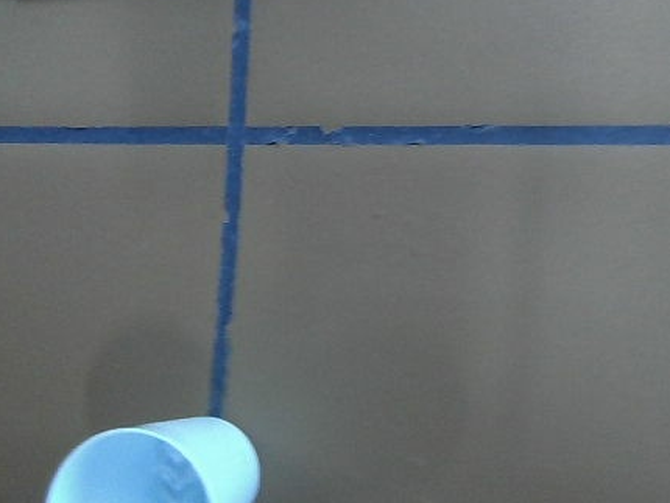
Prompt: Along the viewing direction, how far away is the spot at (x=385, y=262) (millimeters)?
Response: It's roughly 371 mm from the lens.

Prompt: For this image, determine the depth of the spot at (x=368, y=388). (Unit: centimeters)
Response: Its depth is about 37.1 cm.

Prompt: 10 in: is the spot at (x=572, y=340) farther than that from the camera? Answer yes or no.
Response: Yes.

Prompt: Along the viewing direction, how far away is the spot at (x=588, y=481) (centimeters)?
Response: About 34.8 cm from the camera.

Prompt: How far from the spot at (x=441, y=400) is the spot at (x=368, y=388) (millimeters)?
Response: About 37 mm, straight-line.

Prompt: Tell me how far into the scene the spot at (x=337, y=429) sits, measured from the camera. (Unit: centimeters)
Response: The spot at (x=337, y=429) sits about 37.4 cm away.

